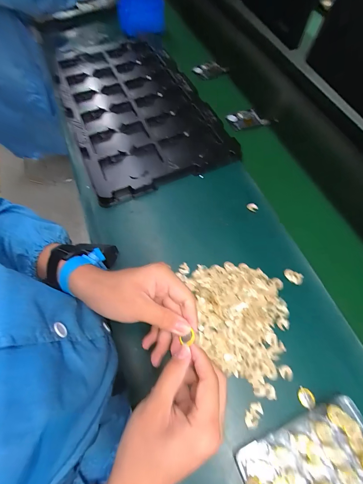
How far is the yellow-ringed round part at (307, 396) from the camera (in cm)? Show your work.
Opposite edges: (300, 386), (313, 408)
Physical size ~ 3.5 cm
Size in pixels = sqrt((313 - 300)**2 + (408 - 386)**2) = 26 px
Focal length ~ 250 px
Distance = focal length * physical size / size in pixels = 250 * 3.5 / 26 = 33.7 cm
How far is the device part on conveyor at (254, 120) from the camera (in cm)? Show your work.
Opposite edges: (232, 126), (275, 119)
Physical size ~ 10.9 cm
Size in pixels = sqrt((275 - 232)**2 + (126 - 119)**2) = 44 px
Distance = focal length * physical size / size in pixels = 250 * 10.9 / 44 = 61.9 cm
